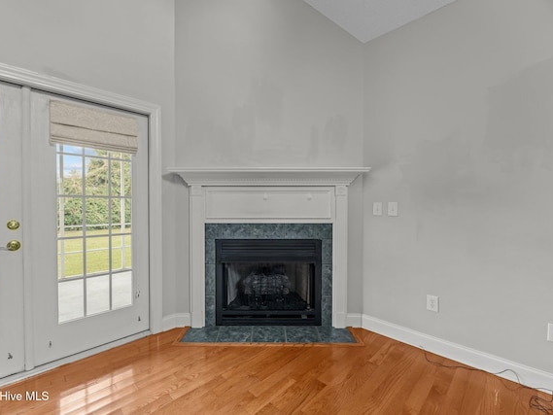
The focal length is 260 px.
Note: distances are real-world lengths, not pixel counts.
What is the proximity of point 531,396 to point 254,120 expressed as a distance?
2799 mm

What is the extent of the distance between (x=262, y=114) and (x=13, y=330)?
2477 mm

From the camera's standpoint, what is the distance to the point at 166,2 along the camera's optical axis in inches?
92.4

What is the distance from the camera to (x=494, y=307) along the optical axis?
1.88 metres

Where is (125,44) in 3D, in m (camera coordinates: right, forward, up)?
(-1.25, 2.12, 1.35)

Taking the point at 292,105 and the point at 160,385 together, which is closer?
the point at 160,385

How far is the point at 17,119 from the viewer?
66.7 inches

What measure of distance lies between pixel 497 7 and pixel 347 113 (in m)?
1.18

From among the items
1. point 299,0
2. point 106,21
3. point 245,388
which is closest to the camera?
point 245,388

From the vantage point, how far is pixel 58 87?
1.80 metres

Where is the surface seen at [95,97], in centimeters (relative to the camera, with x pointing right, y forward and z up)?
(-139, 196, 84)

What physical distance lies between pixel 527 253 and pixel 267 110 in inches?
88.2

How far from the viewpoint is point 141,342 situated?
86.3 inches

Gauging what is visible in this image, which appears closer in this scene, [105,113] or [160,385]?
[160,385]

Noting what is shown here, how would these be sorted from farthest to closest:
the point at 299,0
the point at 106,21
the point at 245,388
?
the point at 299,0, the point at 106,21, the point at 245,388

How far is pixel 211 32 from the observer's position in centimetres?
243

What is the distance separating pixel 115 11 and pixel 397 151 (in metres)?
2.60

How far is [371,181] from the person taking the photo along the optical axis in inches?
97.4

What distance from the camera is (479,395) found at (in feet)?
5.38

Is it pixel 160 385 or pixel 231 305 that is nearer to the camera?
pixel 160 385

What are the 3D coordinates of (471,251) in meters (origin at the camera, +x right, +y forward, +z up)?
(1.44, 1.97, -0.32)

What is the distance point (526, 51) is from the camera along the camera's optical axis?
1.74 metres

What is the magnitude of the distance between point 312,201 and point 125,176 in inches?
65.6
